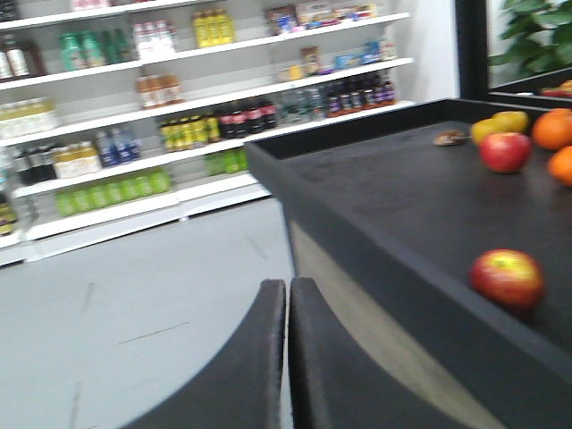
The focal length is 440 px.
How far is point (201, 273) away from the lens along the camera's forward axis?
2.15m

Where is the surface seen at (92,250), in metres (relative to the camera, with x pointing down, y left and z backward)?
(0.291, 1.144, -2.629)

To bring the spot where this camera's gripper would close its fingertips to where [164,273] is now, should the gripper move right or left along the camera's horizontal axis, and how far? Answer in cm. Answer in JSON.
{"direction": "left", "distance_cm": 61.2}

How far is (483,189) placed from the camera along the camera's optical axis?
903mm

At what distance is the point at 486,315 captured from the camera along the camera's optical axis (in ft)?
1.44

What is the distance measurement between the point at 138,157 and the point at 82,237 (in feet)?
1.96

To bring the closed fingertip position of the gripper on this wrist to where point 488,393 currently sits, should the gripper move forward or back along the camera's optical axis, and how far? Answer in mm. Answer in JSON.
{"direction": "forward", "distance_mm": 341}

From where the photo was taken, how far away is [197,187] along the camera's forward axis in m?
2.99

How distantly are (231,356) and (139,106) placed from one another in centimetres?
307.9

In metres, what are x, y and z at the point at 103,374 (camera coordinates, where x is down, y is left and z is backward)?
(0.610, 0.645, -1.573)

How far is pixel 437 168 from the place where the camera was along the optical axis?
1061 millimetres

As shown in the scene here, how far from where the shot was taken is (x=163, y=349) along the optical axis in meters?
1.64

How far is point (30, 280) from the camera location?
2382mm

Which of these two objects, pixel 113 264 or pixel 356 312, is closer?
pixel 356 312

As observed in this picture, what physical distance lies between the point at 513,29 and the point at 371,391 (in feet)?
10.29

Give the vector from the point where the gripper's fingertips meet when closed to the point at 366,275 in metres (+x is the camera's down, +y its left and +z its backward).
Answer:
(0.087, -0.127, -0.576)

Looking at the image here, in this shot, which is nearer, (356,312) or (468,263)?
(468,263)

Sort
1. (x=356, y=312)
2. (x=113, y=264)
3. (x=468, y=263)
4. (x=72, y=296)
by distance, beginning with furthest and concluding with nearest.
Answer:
(x=113, y=264)
(x=72, y=296)
(x=356, y=312)
(x=468, y=263)

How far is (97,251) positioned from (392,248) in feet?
7.79

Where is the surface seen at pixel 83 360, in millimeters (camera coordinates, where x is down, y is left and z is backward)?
(594, 755, -1662)

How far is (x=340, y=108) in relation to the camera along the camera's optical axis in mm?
3097

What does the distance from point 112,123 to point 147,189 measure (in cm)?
47.4

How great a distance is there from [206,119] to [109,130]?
1.996 ft

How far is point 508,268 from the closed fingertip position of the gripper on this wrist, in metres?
0.46

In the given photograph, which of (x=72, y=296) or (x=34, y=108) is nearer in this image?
(x=72, y=296)

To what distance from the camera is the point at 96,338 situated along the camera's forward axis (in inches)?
70.25

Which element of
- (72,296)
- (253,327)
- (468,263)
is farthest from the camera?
(72,296)
